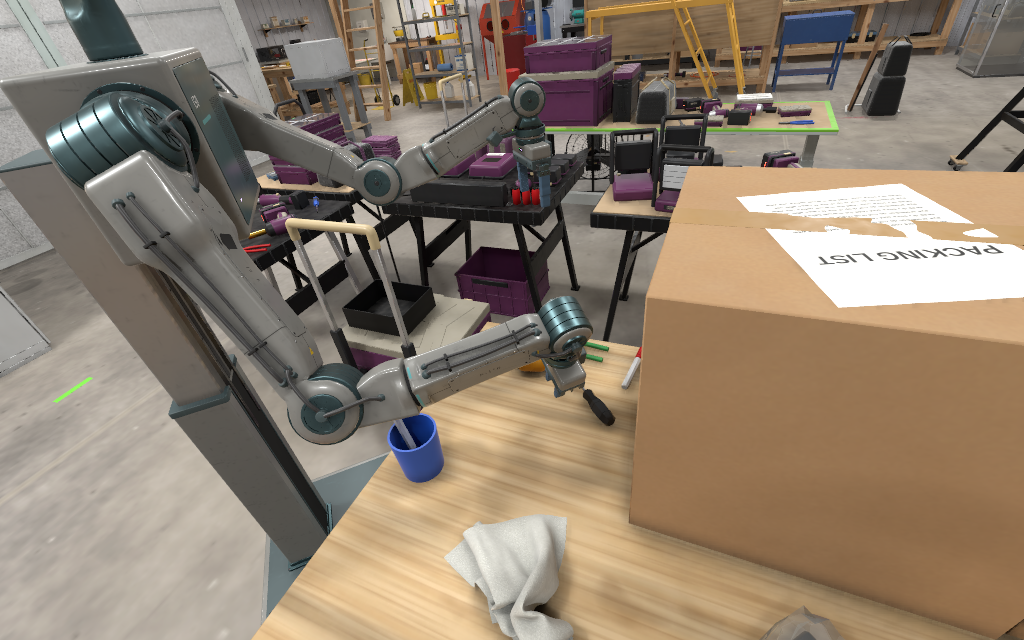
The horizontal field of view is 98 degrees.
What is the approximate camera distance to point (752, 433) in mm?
529

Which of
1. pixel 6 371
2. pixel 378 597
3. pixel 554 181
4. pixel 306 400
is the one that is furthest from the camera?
pixel 6 371

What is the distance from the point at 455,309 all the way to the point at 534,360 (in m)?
1.314

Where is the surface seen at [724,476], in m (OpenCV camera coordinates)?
(0.278, 0.205, 0.589)

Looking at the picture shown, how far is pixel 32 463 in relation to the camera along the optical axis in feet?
6.996

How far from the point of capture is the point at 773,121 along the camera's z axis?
2.666m

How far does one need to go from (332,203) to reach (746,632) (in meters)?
2.341

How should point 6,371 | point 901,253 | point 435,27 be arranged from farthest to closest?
1. point 435,27
2. point 6,371
3. point 901,253

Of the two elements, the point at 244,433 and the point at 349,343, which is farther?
the point at 349,343

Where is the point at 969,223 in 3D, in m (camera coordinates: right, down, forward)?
(0.532, -0.112, 0.523)

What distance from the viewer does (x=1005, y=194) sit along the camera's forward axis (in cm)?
57.0

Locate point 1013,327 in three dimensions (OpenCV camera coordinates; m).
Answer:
(0.424, 0.006, 0.381)

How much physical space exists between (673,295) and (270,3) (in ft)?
43.408

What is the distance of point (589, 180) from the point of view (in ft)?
14.282

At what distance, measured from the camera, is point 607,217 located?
6.031 ft

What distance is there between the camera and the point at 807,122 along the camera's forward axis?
254.1 centimetres

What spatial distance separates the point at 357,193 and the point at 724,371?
2.363 meters

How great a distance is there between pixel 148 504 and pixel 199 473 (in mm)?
198

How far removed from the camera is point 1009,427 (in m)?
0.408

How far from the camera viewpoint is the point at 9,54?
397.1 cm

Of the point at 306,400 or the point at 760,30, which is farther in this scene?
the point at 760,30

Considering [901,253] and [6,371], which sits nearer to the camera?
[901,253]

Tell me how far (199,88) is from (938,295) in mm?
1024
